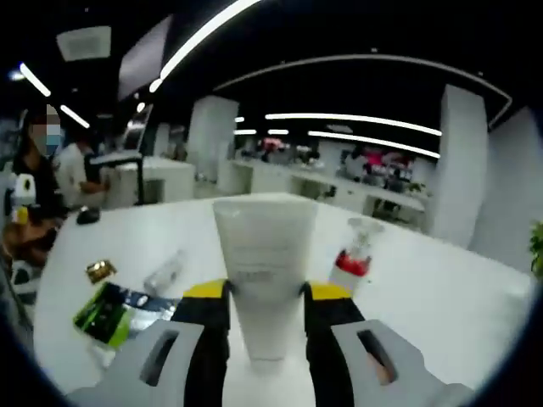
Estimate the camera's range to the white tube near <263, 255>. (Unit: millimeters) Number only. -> 96
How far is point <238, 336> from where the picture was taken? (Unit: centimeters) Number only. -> 19.4
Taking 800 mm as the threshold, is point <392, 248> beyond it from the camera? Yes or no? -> No.
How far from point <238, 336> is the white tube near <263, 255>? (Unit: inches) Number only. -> 7.3
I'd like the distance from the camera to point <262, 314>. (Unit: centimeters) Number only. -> 11.0
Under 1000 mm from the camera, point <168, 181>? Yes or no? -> No.
